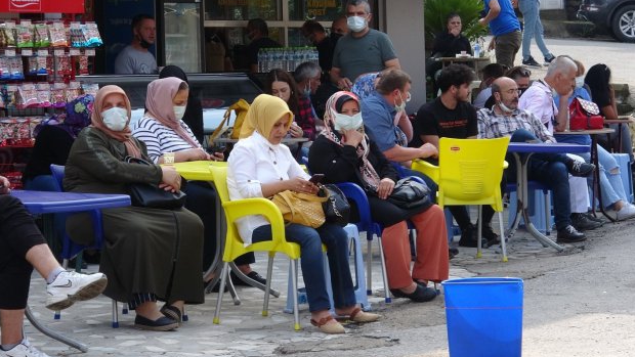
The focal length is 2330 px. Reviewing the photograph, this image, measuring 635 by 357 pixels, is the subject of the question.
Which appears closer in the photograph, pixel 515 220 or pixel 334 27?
pixel 515 220

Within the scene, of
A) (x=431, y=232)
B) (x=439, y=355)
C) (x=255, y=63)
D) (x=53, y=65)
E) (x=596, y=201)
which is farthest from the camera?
(x=255, y=63)

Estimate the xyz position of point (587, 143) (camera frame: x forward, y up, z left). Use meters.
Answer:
(19.82, 0.30, -2.29)

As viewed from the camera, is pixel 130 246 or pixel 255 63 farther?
pixel 255 63

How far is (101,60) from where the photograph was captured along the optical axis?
944 inches

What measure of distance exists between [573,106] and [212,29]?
580cm

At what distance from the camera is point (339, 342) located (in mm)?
12460

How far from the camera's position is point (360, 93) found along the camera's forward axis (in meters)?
19.3

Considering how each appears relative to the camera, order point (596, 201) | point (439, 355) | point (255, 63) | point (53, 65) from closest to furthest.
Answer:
1. point (439, 355)
2. point (53, 65)
3. point (596, 201)
4. point (255, 63)

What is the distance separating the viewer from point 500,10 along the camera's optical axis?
1131 inches

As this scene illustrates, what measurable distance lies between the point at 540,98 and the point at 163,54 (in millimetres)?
5500

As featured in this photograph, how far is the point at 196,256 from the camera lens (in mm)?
13328

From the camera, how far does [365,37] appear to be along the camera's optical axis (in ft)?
69.0

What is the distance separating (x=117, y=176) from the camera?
12992 mm

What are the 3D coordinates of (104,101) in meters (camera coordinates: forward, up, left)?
(13.35, 0.44, 1.21)

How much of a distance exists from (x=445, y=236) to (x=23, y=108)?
12.7 ft

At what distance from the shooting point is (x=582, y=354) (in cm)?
1131

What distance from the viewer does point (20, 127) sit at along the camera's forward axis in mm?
17083

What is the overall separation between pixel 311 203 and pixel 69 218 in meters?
1.40

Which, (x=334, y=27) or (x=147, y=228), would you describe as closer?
(x=147, y=228)

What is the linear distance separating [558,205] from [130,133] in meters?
5.63

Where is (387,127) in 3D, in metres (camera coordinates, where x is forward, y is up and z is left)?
(16.16, 0.35, -0.49)

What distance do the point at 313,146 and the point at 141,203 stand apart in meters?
1.58
